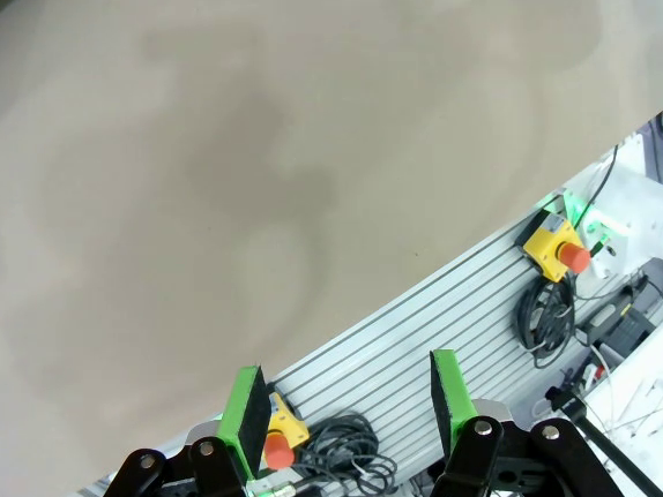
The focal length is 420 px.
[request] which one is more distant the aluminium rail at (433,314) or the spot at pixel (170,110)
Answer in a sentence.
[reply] That would be the aluminium rail at (433,314).
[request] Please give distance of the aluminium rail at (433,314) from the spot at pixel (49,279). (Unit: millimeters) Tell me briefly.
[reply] About 495 millimeters, straight-line.
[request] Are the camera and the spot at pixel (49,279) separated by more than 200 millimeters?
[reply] Yes
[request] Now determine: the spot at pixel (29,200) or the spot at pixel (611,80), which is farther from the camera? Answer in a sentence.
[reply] That's the spot at pixel (611,80).
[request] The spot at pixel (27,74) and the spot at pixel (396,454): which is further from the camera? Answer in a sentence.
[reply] The spot at pixel (396,454) is further.
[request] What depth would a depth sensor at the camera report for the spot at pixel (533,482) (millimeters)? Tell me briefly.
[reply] Depth: 87 millimeters.
